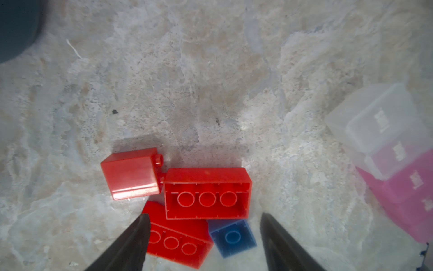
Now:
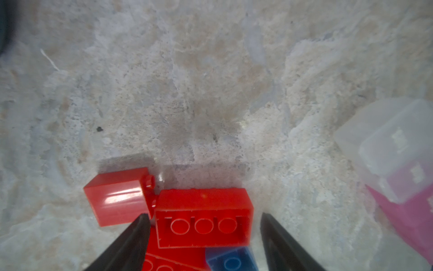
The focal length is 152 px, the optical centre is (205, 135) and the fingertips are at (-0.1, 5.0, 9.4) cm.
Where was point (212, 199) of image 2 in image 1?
[214, 175]
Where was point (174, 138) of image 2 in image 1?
[181, 121]
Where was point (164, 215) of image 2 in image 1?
[171, 188]
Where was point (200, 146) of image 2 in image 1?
[204, 128]
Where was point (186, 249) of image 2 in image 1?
[191, 221]
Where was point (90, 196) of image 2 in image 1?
[105, 171]
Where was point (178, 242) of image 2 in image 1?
[184, 213]
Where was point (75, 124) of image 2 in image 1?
[93, 107]
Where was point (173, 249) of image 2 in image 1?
[179, 220]
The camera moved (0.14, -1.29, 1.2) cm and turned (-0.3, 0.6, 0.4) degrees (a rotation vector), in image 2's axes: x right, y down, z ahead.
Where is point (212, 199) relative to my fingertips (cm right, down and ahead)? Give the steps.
Same point in image 1: (214, 175)
Lens distortion: small
With the camera's turn undone = (214, 175) rotated by (0.3, -0.6, -0.4) degrees = (213, 174)
Disparity in y = 174 − 199 = -25 px
Pixels from centre = 174 − 135 = 39 px
Depth = (focal length × move down − pixels from centre × move ahead) / disparity = (152 × (-1.29) − 39 × 1.2) / (-25) = (-196.08 − 46.8) / (-25) = -242.88 / (-25) = 9.7 cm
Right of the camera ≈ 0.5 cm
Down from the camera ≈ 3.8 cm
Offset = (right, down, depth) − fingertips = (0.5, 3.8, 9.7) − (-0.1, 5.0, 9.4) = (0.6, -1.2, 0.3) cm
Is that point where the fingertips would close? maybe
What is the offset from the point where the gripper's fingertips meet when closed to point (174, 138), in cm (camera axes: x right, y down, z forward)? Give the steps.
Same point in image 1: (181, 121)
Lens distortion: small
With the camera's turn undone = (181, 121) rotated by (0.3, -0.6, -0.4) degrees = (179, 120)
Disparity in y = 120 − 138 = -18 px
Pixels from centre = 120 − 135 = -15 px
Depth = (focal length × move down − pixels from centre × move ahead) / disparity = (152 × (-1.29) − (-15) × 1.2) / (-18) = (-196.08 − (-18)) / (-18) = -178.08 / (-18) = 9.9 cm
Right of the camera = (x − centre x) × depth / focal length = (174 − 205) × 9.9 / 152 = -2.0 cm
Down from the camera = (y − centre y) × depth / focal length = (138 − 135) × 9.9 / 152 = 0.2 cm
Offset = (right, down, depth) − fingertips = (-2.0, 0.2, 9.9) − (-0.1, 5.0, 9.4) = (-1.9, -4.8, 0.5) cm
Is that point where the fingertips would close? no
